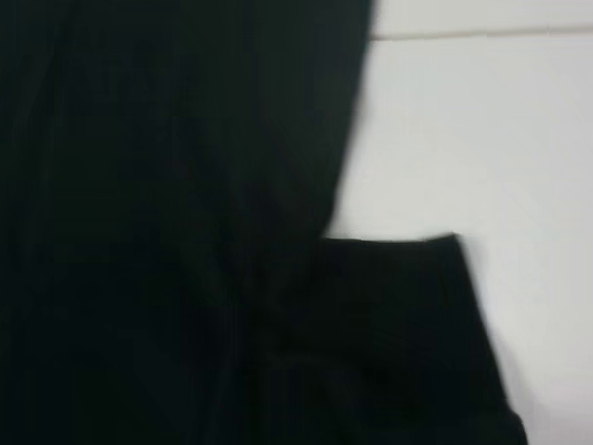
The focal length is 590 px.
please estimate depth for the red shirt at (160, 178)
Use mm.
I can't see the red shirt here.
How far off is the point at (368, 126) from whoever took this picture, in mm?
I'd say 338 mm.
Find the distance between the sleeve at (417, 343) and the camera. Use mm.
270 mm, roughly.
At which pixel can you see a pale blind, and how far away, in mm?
No pale blind in view, so I can't say.
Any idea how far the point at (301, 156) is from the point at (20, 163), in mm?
Estimated: 184 mm.
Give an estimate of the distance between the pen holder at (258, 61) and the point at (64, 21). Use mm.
No pen holder in view, so I can't say.
